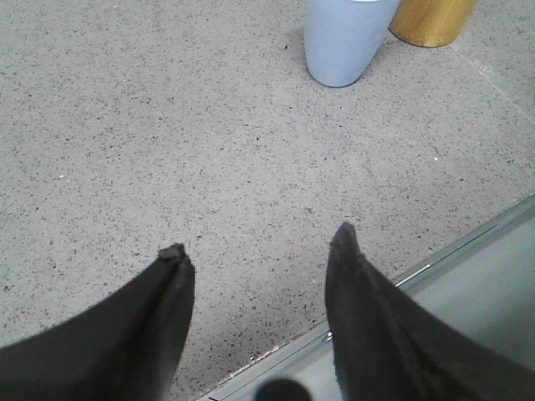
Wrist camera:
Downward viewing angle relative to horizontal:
63 degrees
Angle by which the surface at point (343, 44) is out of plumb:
8 degrees
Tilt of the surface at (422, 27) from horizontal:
89 degrees
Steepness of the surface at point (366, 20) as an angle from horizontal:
82 degrees
